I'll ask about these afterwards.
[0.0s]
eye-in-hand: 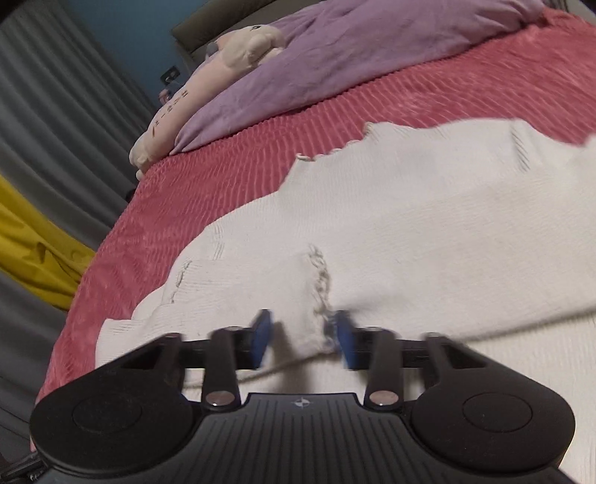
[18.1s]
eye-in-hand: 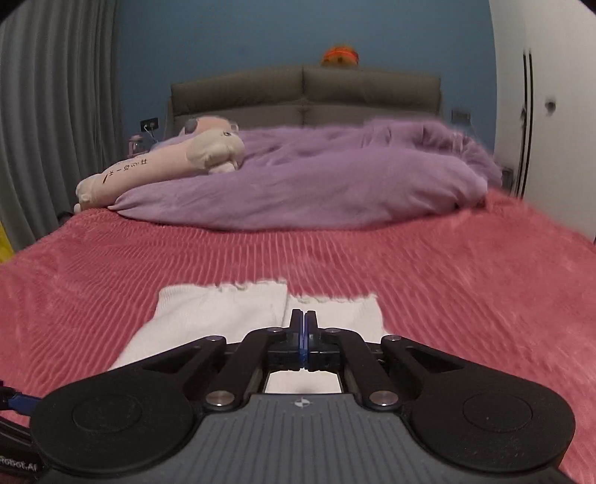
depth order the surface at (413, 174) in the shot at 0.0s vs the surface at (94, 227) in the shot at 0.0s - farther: The surface at (94, 227) in the shot at 0.0s
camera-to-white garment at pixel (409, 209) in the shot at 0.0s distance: 17.4 centimeters
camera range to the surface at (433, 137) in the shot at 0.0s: 21.4 centimeters
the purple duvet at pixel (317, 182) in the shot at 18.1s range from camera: 56.3 centimeters
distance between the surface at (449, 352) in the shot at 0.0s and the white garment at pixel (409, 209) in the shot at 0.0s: 11.7 centimeters
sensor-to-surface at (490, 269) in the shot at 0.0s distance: 12.3 centimeters
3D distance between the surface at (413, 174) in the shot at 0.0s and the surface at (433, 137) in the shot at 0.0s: 4.8 centimeters
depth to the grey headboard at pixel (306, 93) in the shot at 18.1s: 146.9 centimeters
